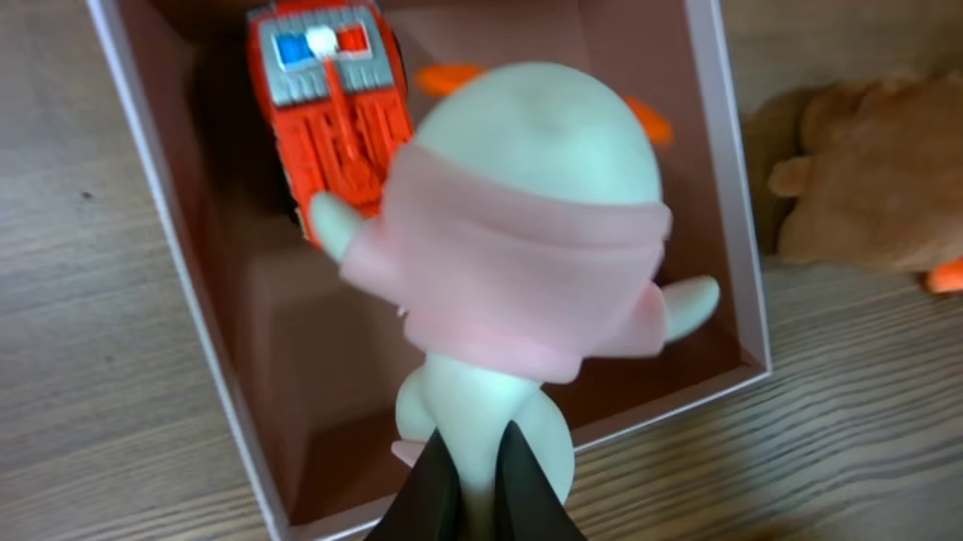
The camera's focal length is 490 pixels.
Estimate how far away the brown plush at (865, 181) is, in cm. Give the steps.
True size ~ 9.4 cm
Opposite edges: (865, 83), (865, 266)
Apparent size = 266 - 83 = 183 px
Depth = focal length * true size / apparent size = 490 * 9.4 / 183 = 25.2 cm
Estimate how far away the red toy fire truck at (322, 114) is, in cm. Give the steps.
True size ~ 4.9 cm
Opposite edges: (275, 130), (405, 87)
Apparent size = sqrt((405 - 275)**2 + (130 - 87)**2) = 137 px
Depth = focal length * true size / apparent size = 490 * 4.9 / 137 = 17.5 cm
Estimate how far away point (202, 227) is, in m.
0.17
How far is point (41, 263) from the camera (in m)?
0.21
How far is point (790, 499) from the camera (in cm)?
31.8
